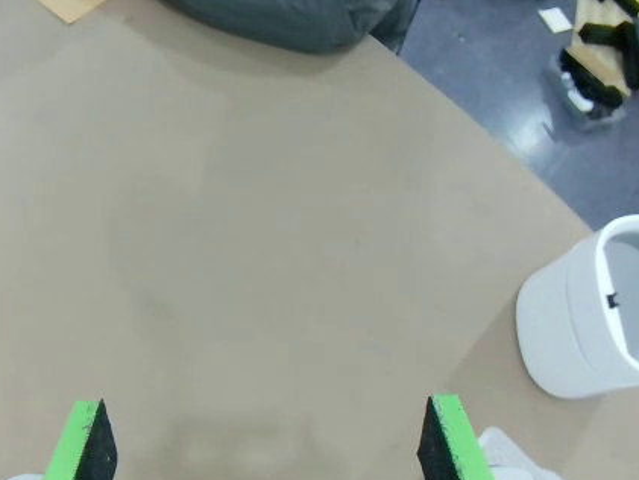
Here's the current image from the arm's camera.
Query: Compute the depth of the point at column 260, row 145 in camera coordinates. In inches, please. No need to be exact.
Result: 21 inches or so.
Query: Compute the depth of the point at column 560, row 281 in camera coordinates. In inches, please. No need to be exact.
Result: 17 inches or so.
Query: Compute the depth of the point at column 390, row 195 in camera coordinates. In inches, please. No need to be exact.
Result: 21 inches or so.
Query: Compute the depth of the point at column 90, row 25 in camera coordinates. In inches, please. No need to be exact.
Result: 22 inches or so.
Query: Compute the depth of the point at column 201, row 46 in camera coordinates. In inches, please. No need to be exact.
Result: 22 inches or so.
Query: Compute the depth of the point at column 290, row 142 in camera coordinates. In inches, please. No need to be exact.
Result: 21 inches or so.
